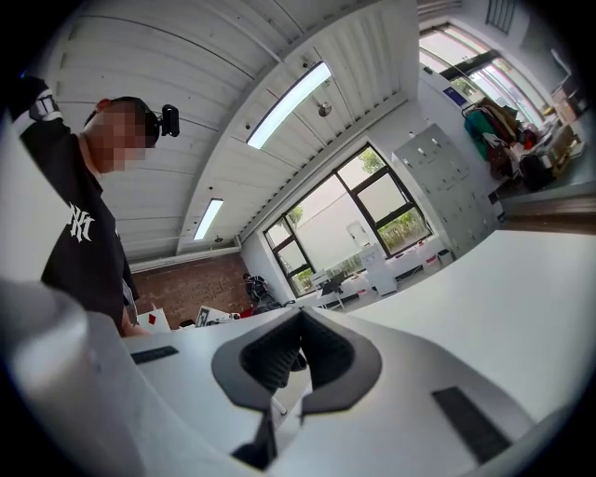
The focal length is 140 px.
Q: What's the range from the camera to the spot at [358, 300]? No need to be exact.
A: About 247 cm.
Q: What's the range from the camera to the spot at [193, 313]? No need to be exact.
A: About 253 cm.
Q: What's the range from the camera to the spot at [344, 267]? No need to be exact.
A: About 306 cm.
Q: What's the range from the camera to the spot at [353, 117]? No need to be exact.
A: About 209 cm.
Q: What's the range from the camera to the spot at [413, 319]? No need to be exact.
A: About 31 cm.
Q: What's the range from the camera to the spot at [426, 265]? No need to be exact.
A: About 175 cm.
